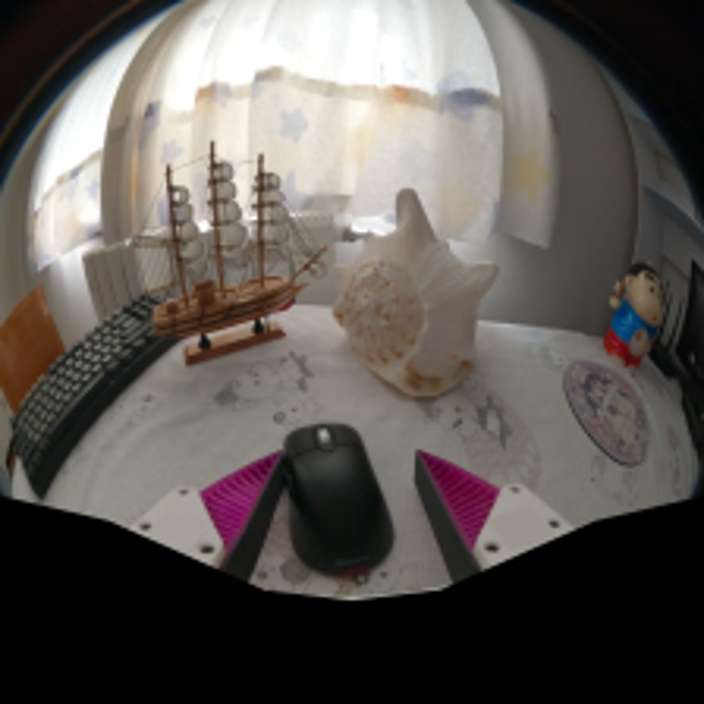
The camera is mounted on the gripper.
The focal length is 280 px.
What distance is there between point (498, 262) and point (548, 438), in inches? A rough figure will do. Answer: roughly 19 inches
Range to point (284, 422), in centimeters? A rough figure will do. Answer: 24 centimeters.
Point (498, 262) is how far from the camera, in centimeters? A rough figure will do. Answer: It's roughly 58 centimeters from the lens.
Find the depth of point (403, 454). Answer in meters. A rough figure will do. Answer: Its depth is about 0.22 meters.
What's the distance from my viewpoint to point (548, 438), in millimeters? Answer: About 226 millimeters.
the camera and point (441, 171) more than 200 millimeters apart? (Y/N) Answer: Y
